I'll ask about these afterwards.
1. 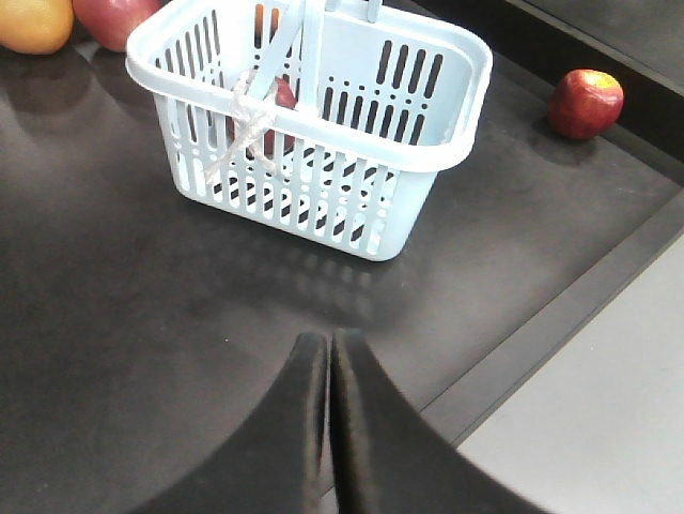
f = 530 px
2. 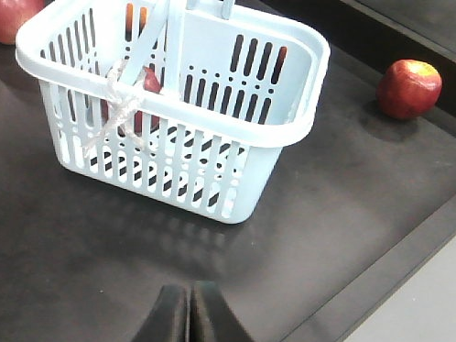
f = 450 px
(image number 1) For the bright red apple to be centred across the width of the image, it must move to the left.
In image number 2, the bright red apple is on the right.
